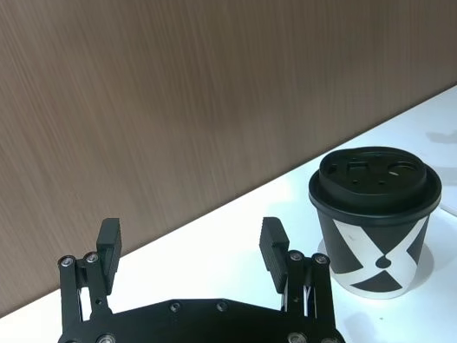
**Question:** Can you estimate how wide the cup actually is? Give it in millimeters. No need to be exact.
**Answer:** 84

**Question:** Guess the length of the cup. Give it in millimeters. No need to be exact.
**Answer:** 120

